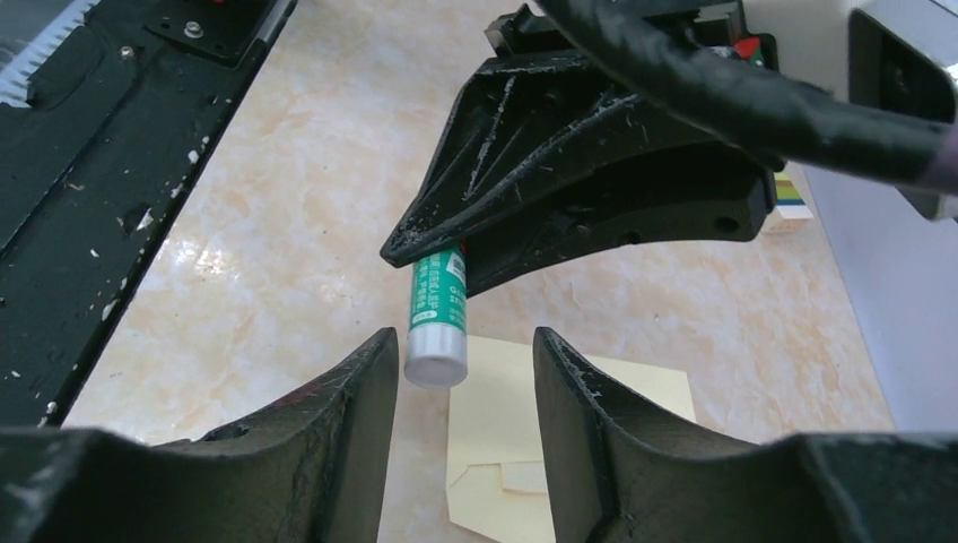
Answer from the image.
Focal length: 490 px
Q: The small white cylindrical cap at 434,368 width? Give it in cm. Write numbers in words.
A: two centimetres
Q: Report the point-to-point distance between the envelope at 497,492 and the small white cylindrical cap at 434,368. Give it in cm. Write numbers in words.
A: twenty-one centimetres
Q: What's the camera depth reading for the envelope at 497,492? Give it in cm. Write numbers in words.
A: thirty-two centimetres
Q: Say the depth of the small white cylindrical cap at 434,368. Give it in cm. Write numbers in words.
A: fifteen centimetres
